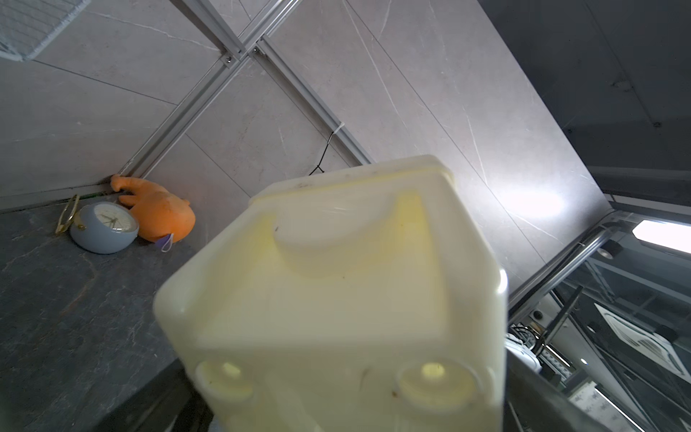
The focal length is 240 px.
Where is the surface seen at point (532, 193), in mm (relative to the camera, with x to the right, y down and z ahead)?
(548, -37, 705)

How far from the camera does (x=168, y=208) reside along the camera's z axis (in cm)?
52.3

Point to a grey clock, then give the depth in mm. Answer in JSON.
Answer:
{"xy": [105, 228], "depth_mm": 416}

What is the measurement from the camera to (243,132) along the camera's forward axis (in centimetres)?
63.8

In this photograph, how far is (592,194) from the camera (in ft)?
2.35

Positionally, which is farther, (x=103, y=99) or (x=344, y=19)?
(x=344, y=19)

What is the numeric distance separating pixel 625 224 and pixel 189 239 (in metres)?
1.22

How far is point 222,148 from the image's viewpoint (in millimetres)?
643

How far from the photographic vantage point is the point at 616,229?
0.70 meters

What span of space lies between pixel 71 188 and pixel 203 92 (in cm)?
32.4

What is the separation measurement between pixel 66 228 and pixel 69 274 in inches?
3.36

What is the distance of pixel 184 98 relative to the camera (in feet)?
1.90

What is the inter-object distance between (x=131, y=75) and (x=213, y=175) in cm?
27.4

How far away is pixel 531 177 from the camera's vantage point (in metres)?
0.70

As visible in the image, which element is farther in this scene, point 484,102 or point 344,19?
point 484,102

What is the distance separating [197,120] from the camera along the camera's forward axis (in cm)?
62.3

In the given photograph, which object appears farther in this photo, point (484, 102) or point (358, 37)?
point (484, 102)

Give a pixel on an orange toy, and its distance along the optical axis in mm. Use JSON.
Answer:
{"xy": [157, 213], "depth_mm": 508}

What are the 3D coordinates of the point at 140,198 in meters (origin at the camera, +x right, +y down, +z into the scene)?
(-0.462, -0.017, 0.545)
